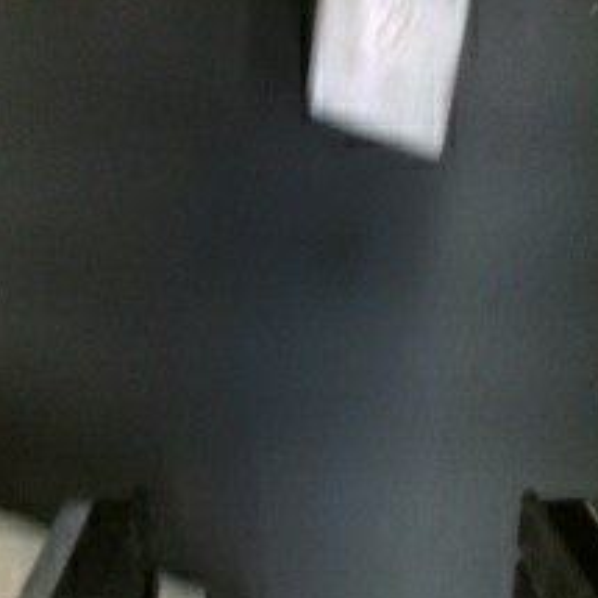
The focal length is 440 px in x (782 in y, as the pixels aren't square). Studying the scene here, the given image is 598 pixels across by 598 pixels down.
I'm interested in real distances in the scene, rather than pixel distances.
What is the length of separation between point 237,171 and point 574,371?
11.5 cm

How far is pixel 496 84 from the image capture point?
0.419 feet

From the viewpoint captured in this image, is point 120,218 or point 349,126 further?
point 120,218

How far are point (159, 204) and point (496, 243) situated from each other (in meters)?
0.103

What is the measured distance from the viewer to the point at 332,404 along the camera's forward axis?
0.474 ft

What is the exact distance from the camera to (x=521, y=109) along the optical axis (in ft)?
0.424

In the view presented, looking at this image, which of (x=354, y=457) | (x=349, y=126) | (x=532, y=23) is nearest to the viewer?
(x=349, y=126)

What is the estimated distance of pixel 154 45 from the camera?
12.3 cm

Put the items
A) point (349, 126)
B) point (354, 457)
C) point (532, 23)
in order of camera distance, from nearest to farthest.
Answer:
1. point (349, 126)
2. point (532, 23)
3. point (354, 457)

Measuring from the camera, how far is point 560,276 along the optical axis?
0.139m

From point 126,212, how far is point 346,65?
7.2 cm

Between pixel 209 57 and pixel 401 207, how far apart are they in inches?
2.42

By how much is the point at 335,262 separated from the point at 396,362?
28 mm

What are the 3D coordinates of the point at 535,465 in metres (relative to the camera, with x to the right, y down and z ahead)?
(0.081, 0.032, 0.150)

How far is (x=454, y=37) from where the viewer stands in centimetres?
9.7

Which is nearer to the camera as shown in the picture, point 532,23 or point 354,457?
point 532,23

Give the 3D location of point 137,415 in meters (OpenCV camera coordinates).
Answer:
(-0.052, 0.021, 0.142)

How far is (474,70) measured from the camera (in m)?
0.127

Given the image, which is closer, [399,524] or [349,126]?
[349,126]

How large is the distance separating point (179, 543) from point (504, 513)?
113mm

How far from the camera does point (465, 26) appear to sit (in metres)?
0.124

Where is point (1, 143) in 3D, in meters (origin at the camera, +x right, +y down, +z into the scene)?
(-0.084, -0.025, 0.126)

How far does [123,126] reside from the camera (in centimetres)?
12.7
